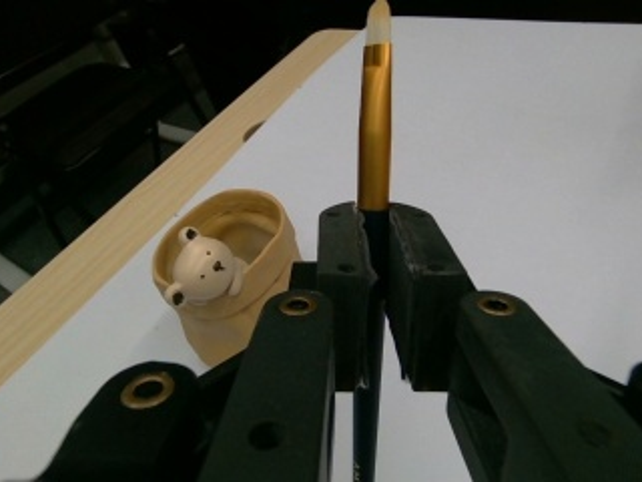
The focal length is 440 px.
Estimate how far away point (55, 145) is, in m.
0.964
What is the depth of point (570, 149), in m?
0.343
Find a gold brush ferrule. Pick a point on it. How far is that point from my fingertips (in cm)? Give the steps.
Where the fingertips would meet: pixel (382, 265), depth ≈ 11.2 cm
Gold brush ferrule: pixel (374, 135), depth ≈ 9.7 cm
Ahead = object depth - fingertip depth = 9.7 - 11.2 = -1.5 cm
Right of the fingertips ≈ -0.3 cm
Down from the fingertips ≈ -3.0 cm
Total distance = √(ahead² + right² + down²) = √((-1.5)² + (-0.3)² + (-3.0)²) = 3.4 cm
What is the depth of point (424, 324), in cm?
7.9
